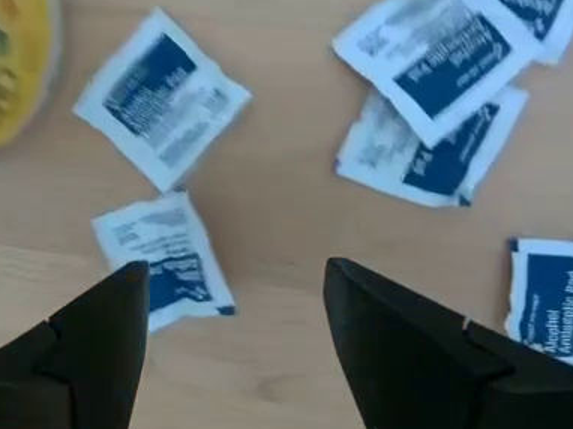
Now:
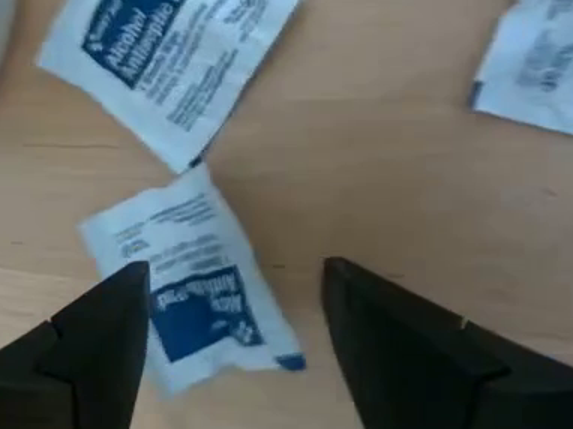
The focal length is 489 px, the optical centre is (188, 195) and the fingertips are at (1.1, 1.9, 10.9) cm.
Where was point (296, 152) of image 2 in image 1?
[237, 186]
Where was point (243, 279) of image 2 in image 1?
[202, 260]
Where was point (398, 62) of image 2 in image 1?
[296, 141]
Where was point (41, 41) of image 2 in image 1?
[77, 98]
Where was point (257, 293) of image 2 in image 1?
[210, 268]
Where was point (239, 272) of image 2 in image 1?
[199, 256]
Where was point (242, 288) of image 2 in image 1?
[200, 266]
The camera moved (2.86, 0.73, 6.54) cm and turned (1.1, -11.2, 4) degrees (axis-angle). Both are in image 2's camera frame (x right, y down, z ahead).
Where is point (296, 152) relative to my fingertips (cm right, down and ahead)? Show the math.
In image 1: (237, 186)
Lens distortion: small
With the camera's turn undone = (237, 186) rotated by (-1.1, 11.2, -4) degrees = (336, 188)
Parallax in x = 336 - 296 = 40 px
Pixels from centre = 336 - 188 = 148 px
Depth = (focal length * move right - pixels from centre * move ahead) / parallax = (489 * 2.86 - 148 * 6.54) / 40 = (1398.54 - 967.92) / 40 = 430.62 / 40 = 10.8 cm
Right of the camera = (x - centre x) * depth / focal length = (296 - 188) * 10.8 / 489 = 2.4 cm
Down from the camera = (y - centre y) * depth / focal length = (152 - 195) * 10.8 / 489 = -0.9 cm
Offset = (right, down, depth) - fingertips = (2.4, -0.9, 10.8) - (1.1, 1.9, 10.9) = (1.3, -2.8, -0.1) cm
Is that point where the fingertips would close? no
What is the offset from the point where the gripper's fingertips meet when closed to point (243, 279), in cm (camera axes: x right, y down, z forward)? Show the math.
In image 1: (202, 260)
Lens distortion: small
With the camera's turn undone = (202, 260) rotated by (-1.1, 11.2, -4) degrees = (305, 267)
Parallax in x = 305 - 243 = 62 px
Pixels from centre = 305 - 188 = 117 px
Depth = (focal length * move right - pixels from centre * move ahead) / parallax = (489 * 2.86 - 117 * 6.54) / 62 = (1398.54 - 765.18) / 62 = 633.36 / 62 = 10.2 cm
Right of the camera = (x - centre x) * depth / focal length = (243 - 188) * 10.2 / 489 = 1.1 cm
Down from the camera = (y - centre y) * depth / focal length = (279 - 195) * 10.2 / 489 = 1.8 cm
Offset = (right, down, depth) - fingertips = (1.1, 1.8, 10.2) - (1.1, 1.9, 10.9) = (0.0, -0.1, -0.7) cm
Is that point where the fingertips would close? yes
